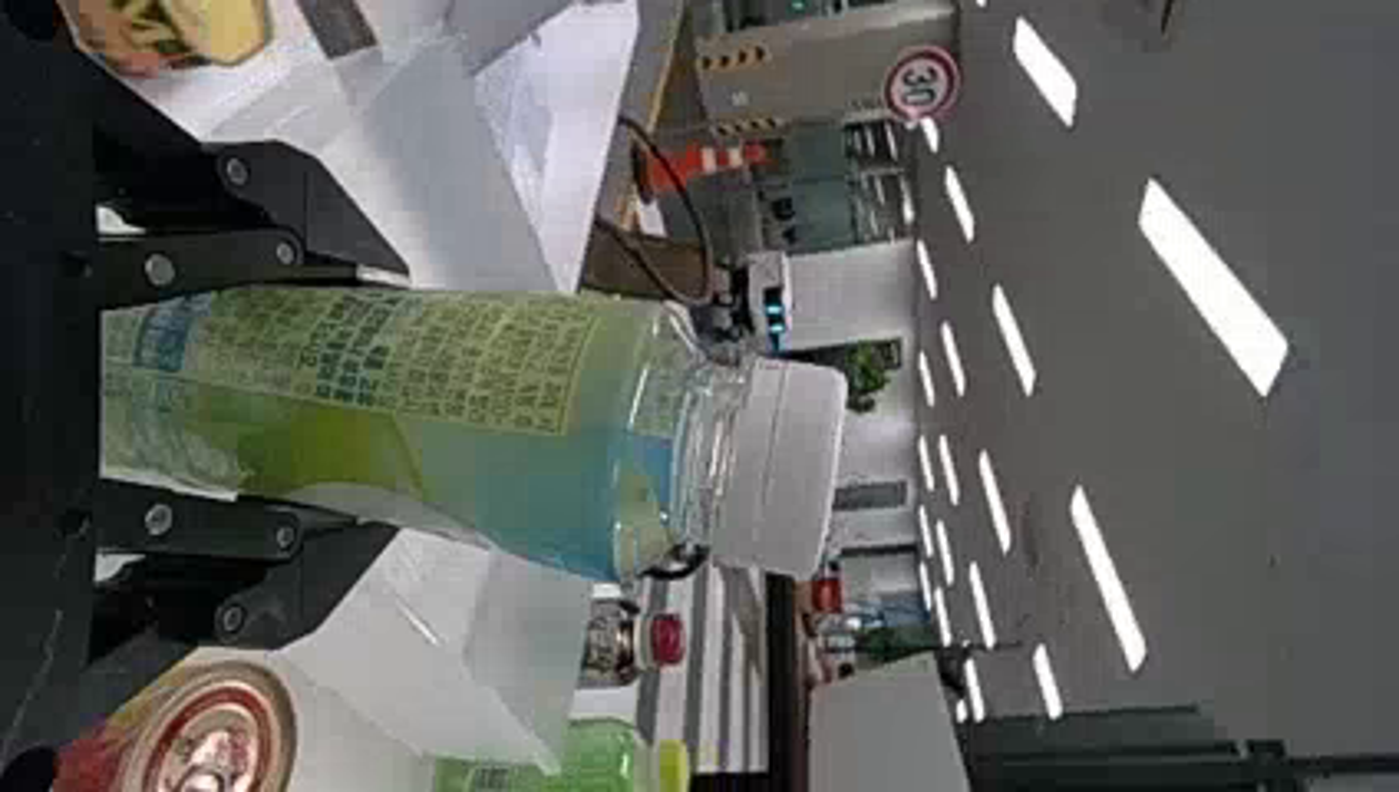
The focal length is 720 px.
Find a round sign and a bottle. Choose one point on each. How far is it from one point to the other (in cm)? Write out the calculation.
Round sign: at (918, 84), depth: about 437.9 cm
Bottle: at (516, 420), depth: about 10.9 cm
Difference across the image: about 235.6 cm
Depth difference = 437.9 - 10.9 = 427.0 cm
Distance = sqrt(difference across the image^2 + depth difference^2) = sqrt(235.6^2 + 427.0^2) = 487.7 cm
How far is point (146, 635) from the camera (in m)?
0.101
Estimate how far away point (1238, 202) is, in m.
2.830
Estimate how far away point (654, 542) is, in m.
0.115
